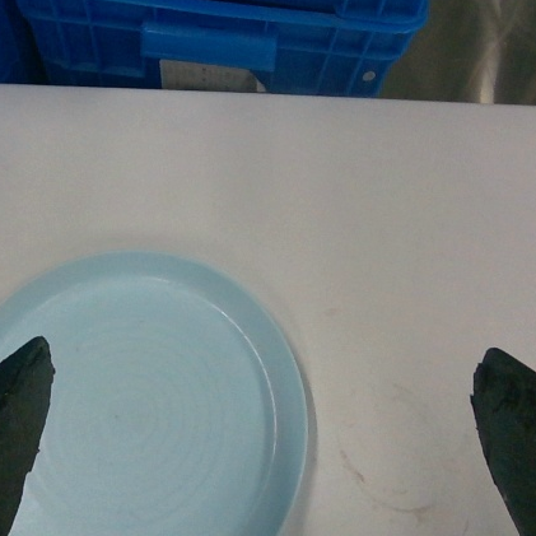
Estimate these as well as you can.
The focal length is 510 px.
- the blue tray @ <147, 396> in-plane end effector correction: left by 1.8 inches, then down by 5.4 inches
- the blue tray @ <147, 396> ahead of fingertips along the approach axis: 4.6 inches
